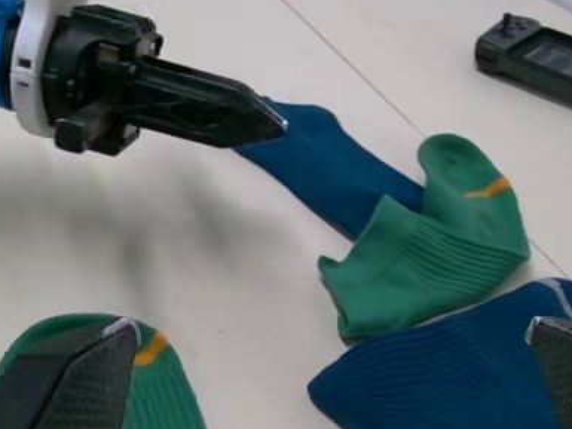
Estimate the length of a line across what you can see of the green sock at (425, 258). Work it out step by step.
Real size ≈ 6.9 cm
Edge pixels: (377, 207), (468, 303)
Size in the image = √((468 − 377)² + (303 − 207)²) = 132 px
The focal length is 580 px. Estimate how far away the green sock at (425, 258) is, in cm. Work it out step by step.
Distance = focal length × real size / size in the image = 580 × 6.9 / 132 = 30.3 cm
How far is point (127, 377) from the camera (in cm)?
9.7
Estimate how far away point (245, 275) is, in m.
0.30
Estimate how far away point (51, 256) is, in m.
0.29
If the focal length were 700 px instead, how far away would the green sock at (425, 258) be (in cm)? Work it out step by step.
Distance = focal length × real size / size in the image = 700 × 6.9 / 132 = 36.6 cm
